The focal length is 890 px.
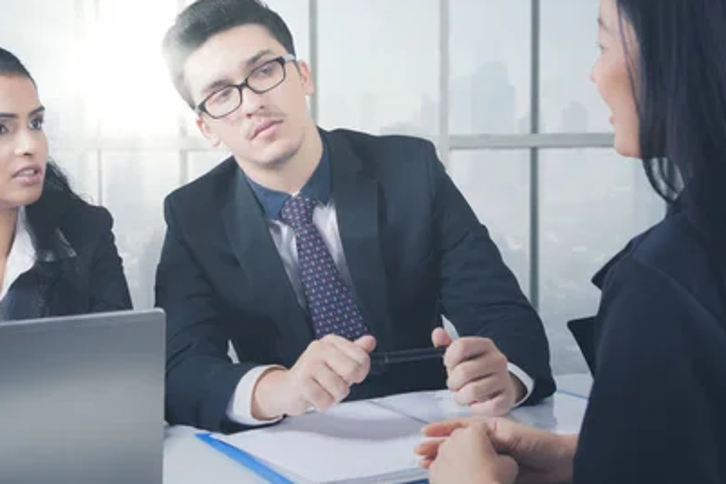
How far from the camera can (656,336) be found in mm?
799

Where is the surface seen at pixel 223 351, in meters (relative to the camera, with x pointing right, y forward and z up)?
(-0.31, 1.94, -0.24)

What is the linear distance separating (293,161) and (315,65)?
3.66 ft

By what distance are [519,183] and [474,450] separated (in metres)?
2.49

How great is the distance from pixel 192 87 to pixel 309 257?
52 cm

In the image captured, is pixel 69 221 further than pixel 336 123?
No

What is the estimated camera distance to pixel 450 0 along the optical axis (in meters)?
3.26

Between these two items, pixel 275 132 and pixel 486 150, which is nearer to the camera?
pixel 275 132

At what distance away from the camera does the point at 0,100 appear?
2.02 m

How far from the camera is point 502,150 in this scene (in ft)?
11.3

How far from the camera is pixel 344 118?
10.7 ft

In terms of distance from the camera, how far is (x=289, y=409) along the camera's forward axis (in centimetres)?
144

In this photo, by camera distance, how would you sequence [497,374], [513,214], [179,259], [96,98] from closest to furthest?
[497,374]
[179,259]
[96,98]
[513,214]

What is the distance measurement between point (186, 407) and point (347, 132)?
97 centimetres

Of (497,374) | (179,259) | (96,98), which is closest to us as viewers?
(497,374)

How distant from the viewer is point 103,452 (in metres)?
1.04

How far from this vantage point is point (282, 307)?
2069 mm

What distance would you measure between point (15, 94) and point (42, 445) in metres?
1.27

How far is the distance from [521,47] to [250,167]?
161cm

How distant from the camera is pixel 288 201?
213cm

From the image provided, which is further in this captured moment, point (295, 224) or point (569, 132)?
point (569, 132)

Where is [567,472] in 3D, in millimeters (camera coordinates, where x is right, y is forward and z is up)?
(267, 1197, -301)

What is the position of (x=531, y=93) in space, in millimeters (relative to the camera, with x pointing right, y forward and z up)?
(644, 3436, 570)
